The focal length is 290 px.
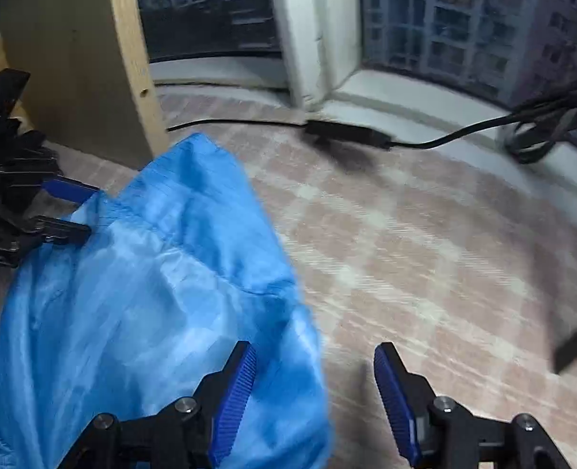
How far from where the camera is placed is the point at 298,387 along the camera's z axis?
10.7 cm

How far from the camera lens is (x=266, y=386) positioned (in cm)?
11.0

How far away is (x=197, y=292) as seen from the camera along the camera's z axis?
13.4 cm

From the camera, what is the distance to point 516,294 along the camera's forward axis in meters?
0.123

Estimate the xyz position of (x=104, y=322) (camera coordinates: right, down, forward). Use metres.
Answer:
(-0.101, 0.043, 0.130)

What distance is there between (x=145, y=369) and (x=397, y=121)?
234 millimetres

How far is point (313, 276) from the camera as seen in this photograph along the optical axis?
0.153 m

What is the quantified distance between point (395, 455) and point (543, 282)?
0.130 meters

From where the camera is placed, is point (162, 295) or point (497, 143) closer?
point (162, 295)

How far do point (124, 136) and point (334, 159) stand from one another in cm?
17.5

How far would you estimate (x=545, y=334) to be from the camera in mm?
106

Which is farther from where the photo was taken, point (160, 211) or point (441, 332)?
point (160, 211)

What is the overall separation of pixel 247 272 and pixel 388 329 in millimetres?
74

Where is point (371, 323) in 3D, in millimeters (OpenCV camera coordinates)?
(40, 43, 134)

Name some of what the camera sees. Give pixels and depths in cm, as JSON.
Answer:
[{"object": "cloth", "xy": [146, 297], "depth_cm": 13.5}]

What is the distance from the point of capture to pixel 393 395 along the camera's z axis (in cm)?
8.0

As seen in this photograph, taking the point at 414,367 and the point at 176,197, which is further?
the point at 176,197

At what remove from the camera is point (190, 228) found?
0.155 meters
